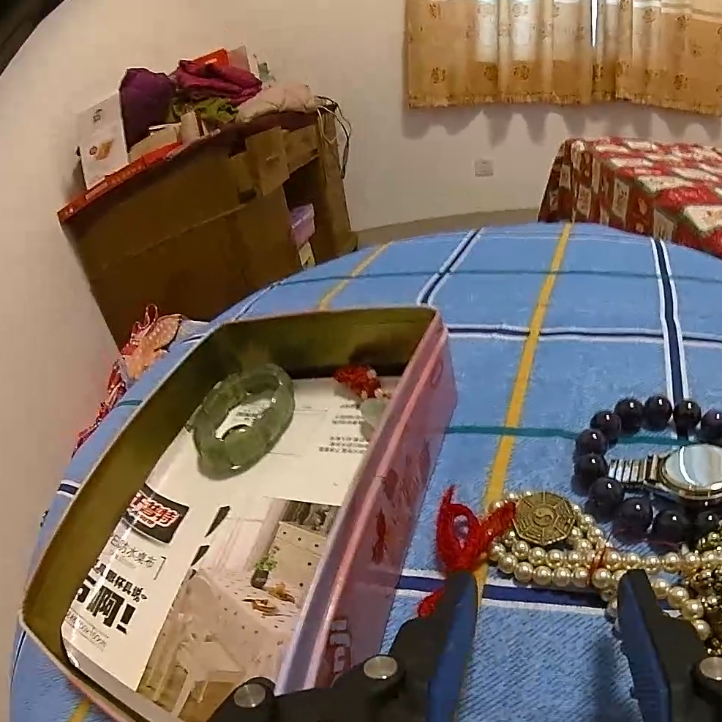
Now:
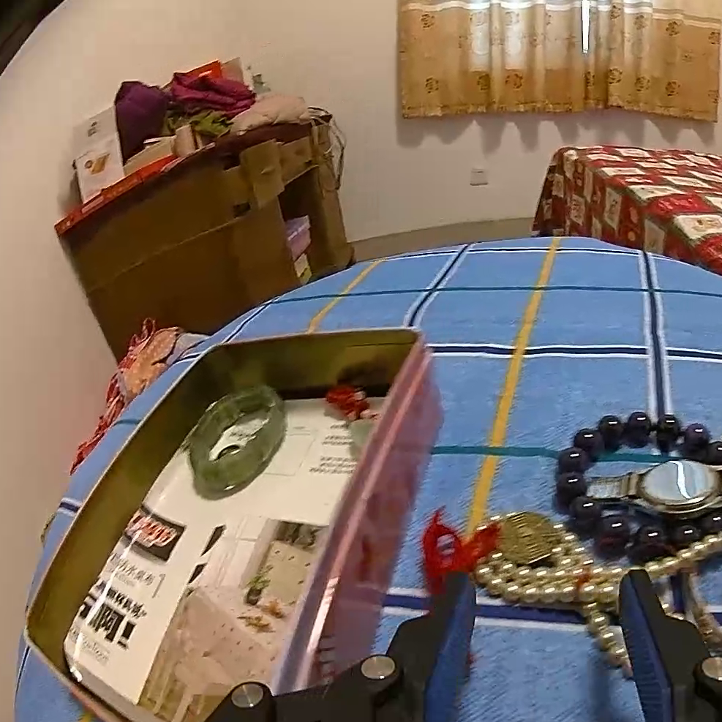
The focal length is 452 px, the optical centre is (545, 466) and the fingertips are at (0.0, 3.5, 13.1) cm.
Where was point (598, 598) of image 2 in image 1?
[612, 584]
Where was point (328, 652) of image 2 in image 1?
[341, 634]
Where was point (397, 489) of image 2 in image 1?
[412, 469]
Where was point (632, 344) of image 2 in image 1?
[648, 328]
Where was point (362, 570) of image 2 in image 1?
[375, 551]
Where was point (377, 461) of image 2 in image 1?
[392, 440]
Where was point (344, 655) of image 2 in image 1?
[357, 639]
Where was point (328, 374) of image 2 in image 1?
[340, 352]
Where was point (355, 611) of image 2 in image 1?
[368, 594]
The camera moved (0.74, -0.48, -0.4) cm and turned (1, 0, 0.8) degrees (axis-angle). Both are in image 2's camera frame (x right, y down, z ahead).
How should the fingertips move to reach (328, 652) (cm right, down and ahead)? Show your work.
In image 1: (341, 634)
Lens distortion: too large to triangulate
Estimated depth ≈ 11.2 cm
Right of the camera ≈ -6.3 cm
Down from the camera ≈ 5.4 cm
From the fingertips = (right, down, depth) − fingertips = (-6.3, 5.4, 11.2) − (0.0, 3.5, 13.1) = (-6.3, 1.9, -1.9) cm
Between the fingers? no
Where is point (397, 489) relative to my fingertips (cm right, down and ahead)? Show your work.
In image 1: (412, 469)
Lens distortion: too large to triangulate
Estimated depth ≈ 16.8 cm
Right of the camera ≈ -5.7 cm
Down from the camera ≈ 0.9 cm
From the fingertips = (right, down, depth) − fingertips = (-5.7, 0.9, 16.8) − (0.0, 3.5, 13.1) = (-5.7, -2.6, 3.7) cm
Between the fingers? no
